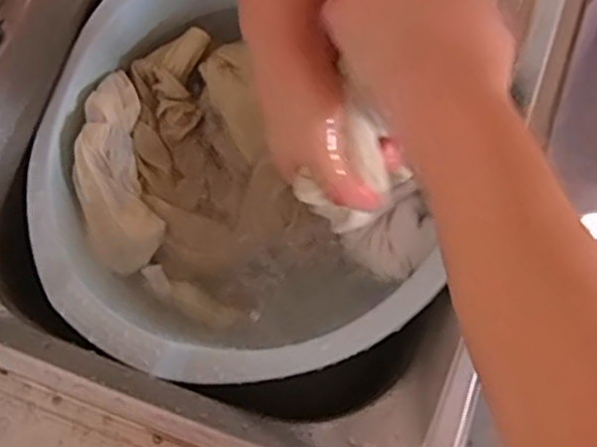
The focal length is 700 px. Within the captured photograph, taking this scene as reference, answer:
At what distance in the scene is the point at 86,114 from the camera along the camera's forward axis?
0.56m

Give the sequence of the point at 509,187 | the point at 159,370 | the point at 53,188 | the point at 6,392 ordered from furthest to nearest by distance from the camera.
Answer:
the point at 53,188, the point at 159,370, the point at 6,392, the point at 509,187

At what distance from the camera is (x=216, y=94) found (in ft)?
1.91

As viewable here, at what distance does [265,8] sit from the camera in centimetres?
38.2

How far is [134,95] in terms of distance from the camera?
57.7 centimetres

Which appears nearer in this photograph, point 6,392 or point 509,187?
point 509,187

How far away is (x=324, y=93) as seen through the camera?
1.290ft

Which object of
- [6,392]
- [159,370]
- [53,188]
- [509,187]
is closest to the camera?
[509,187]

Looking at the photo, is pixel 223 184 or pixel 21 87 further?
pixel 223 184

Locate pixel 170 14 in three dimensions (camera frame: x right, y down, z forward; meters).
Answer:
(-0.109, -0.178, 0.598)

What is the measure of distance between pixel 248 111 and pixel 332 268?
148 mm

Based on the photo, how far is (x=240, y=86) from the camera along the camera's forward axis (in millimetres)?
584

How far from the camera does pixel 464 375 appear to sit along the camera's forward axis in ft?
1.45

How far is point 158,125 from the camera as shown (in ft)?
1.92

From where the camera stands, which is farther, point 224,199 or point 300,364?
point 224,199

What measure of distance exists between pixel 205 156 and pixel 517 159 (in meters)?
0.32

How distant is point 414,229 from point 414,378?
0.15 m

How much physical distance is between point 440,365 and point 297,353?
0.304ft

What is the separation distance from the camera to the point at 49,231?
0.52 metres

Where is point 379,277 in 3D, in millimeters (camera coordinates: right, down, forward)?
(64, 43, 564)

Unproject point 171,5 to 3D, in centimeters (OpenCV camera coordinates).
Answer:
(-10.7, -18.3, 59.0)

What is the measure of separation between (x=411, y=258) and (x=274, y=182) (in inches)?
4.99

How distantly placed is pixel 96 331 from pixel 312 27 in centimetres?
25.8
